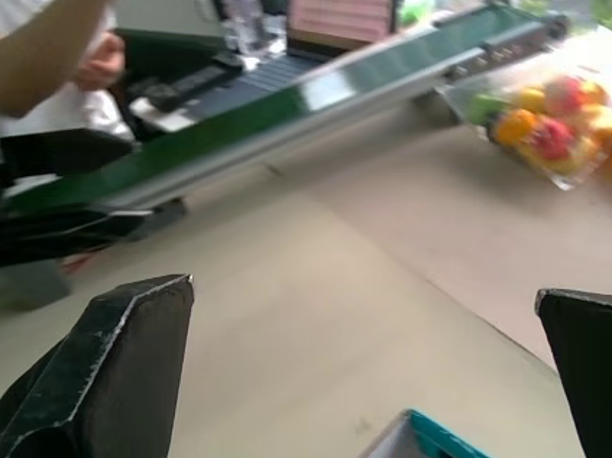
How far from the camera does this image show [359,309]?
1.377 ft

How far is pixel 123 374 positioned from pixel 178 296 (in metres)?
0.026

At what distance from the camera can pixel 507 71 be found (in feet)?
1.825

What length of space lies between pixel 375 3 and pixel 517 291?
630 mm

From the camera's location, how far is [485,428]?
311 mm

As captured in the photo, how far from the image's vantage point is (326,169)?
0.598 m

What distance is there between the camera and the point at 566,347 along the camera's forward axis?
92 mm

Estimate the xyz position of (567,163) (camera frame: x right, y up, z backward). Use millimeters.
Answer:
(210, 52, -457)

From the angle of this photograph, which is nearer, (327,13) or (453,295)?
(453,295)

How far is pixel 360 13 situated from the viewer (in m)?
0.919

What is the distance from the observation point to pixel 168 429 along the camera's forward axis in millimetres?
88

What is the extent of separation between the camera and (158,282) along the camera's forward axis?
0.304 ft

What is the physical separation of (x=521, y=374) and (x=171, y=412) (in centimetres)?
29.3

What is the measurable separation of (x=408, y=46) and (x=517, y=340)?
14.70 inches

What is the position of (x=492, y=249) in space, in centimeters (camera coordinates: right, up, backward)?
(14.3, -1.5, -43.4)

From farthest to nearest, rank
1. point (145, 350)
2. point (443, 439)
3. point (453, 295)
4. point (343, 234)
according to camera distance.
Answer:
point (343, 234)
point (453, 295)
point (443, 439)
point (145, 350)

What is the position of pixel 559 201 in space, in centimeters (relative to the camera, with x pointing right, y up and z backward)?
(20.5, 2.2, -45.8)

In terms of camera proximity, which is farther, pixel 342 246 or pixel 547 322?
pixel 342 246

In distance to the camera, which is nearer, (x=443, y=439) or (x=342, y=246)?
(x=443, y=439)

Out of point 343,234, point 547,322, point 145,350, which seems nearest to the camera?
point 145,350

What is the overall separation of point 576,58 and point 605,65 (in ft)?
0.126

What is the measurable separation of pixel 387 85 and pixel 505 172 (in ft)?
0.469

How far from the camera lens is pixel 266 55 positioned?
114.4 centimetres
